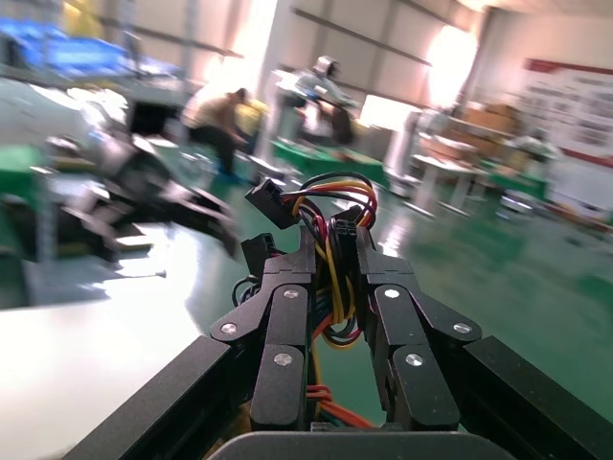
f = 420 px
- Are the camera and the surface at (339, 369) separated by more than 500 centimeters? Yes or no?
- no
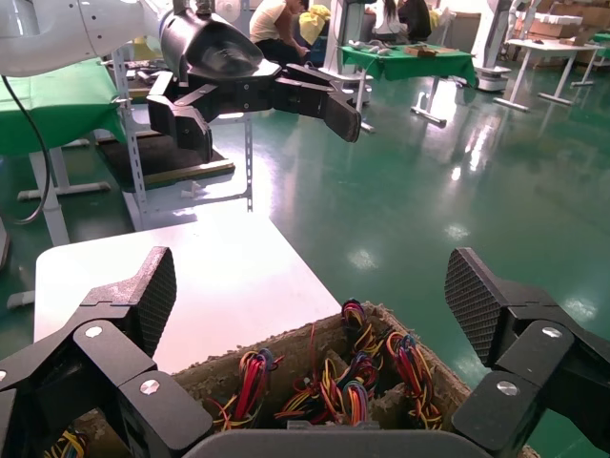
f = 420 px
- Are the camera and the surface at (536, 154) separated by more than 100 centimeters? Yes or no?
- yes
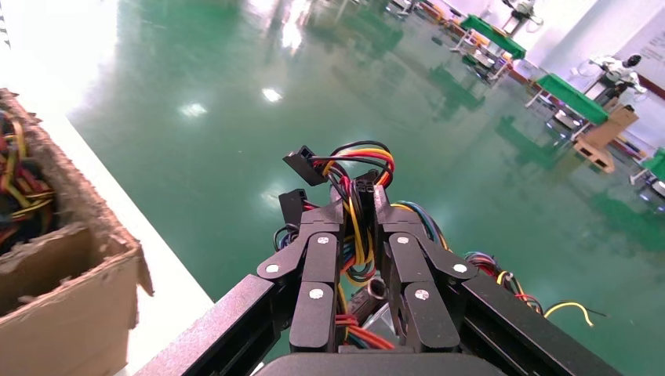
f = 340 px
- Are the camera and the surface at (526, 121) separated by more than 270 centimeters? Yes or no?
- yes
